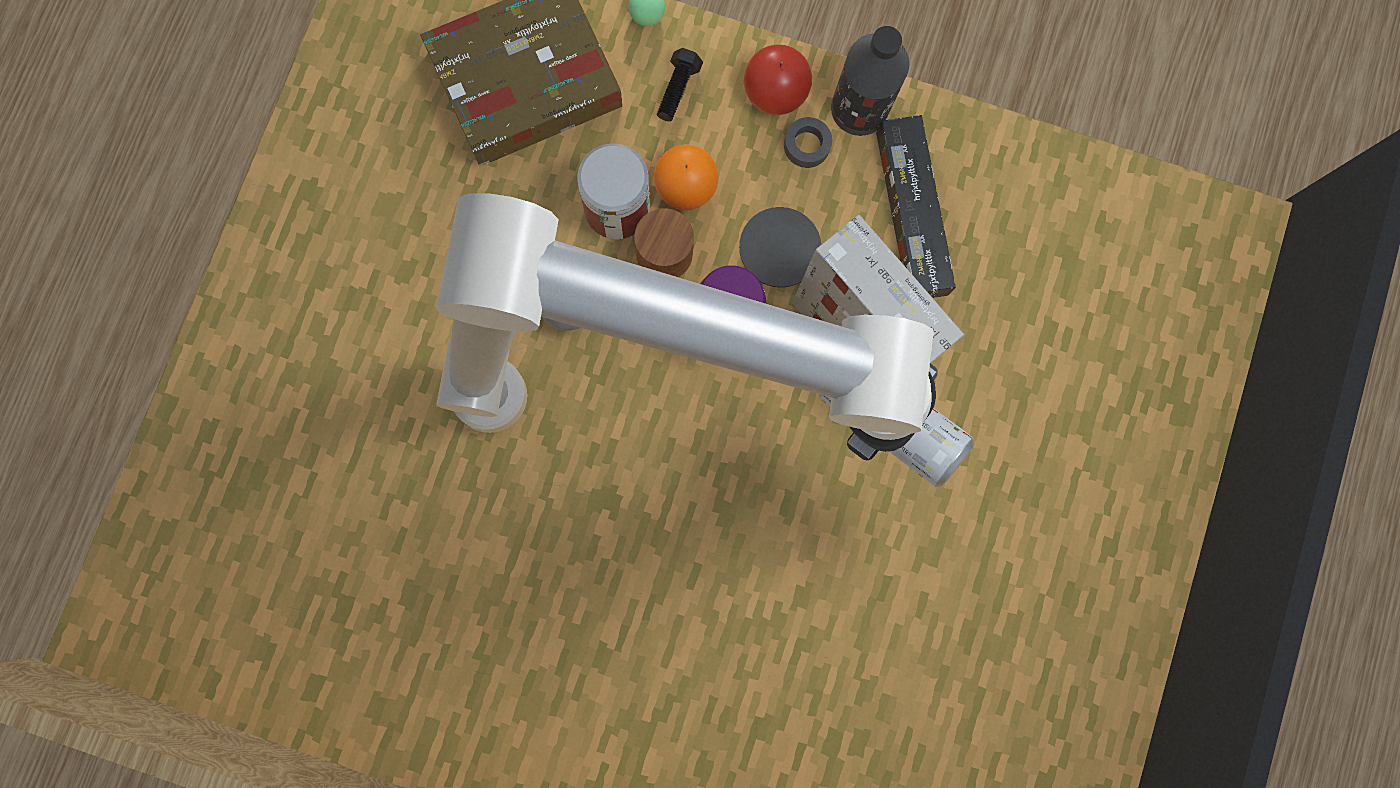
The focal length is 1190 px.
<question>In this picture, how far from the camera is the can near 614,190 (metres)? Round it.</question>
<answer>1.2 m.</answer>
<question>Are the camera and the cylinder near 664,242 more than 0.7 m apart? Write 1 for yes and 0 for no.</question>
<answer>1</answer>
<question>Identify the one closer to the camera: the spot at pixel 804,37 or the box near 915,203.</question>
<answer>The box near 915,203.</answer>
<question>How far apart, point to point, are the box near 915,203 and the can near 614,190 (metres)? Round it.</question>
<answer>0.3 m.</answer>
